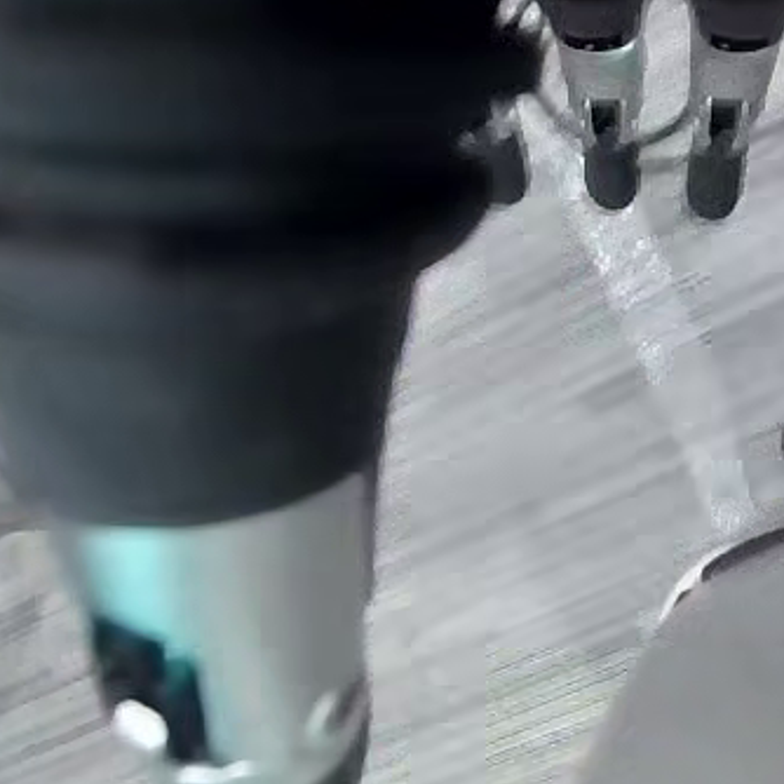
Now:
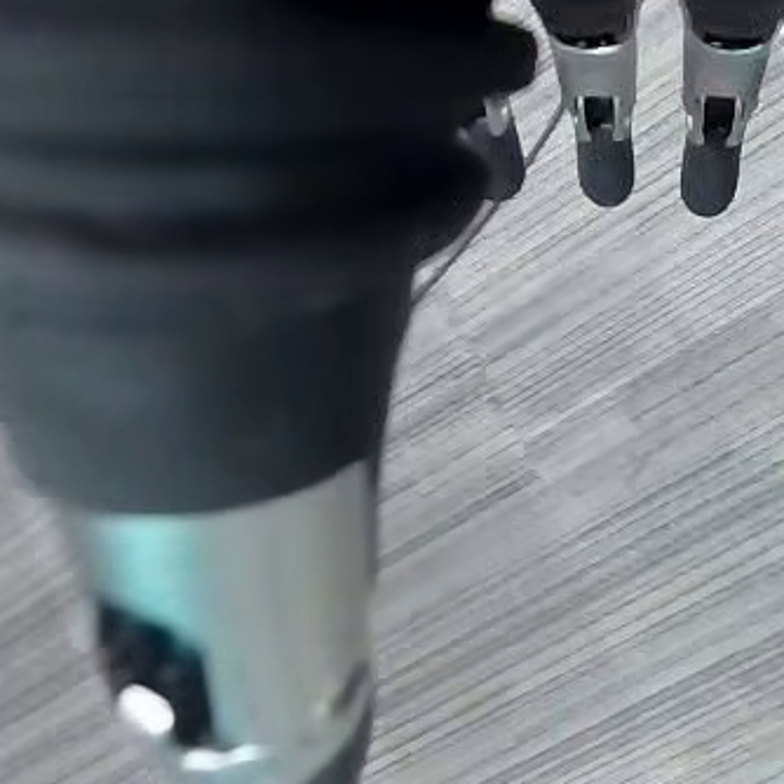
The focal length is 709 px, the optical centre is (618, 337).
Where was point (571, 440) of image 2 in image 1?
[382, 587]
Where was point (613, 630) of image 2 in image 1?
[404, 771]
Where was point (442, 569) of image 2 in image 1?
hidden
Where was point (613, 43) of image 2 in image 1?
on the gripper
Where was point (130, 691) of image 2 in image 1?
on the gripper
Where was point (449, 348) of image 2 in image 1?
hidden
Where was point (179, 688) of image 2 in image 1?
on the gripper
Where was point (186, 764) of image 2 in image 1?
on the gripper
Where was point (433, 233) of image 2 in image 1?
on the gripper
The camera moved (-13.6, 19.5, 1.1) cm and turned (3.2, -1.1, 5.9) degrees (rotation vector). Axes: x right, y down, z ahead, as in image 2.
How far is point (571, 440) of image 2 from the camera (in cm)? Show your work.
Same point in image 1: (382, 587)
Lens distortion: small
With the camera's turn undone = (382, 587) rotated by (-3.2, 1.1, -5.9) degrees = (421, 654)
Disparity in y = 654 - 440 = 214 px
Pixels from centre = 654 - 337 = 317 px
Depth = (focal length * move down - pixels from centre * move ahead) / disparity = (709 * 19.5 - 317 * 1.1) / 214 = (13825.5 - 348.7) / 214 = 13476.8 / 214 = 63.0 cm
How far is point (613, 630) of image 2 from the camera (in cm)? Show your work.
Same point in image 1: (404, 771)
Lens distortion: small
With the camera's turn undone = (404, 771) rotated by (-3.2, 1.1, -5.9) degrees = (460, 845)
Disparity in y = 845 - 630 = 215 px
Pixels from centre = 845 - 337 = 508 px
Depth = (focal length * move down - pixels from centre * move ahead) / disparity = (709 * 19.5 - 508 * 1.1) / 215 = (13825.5 - 558.8) / 215 = 13266.7 / 215 = 61.7 cm
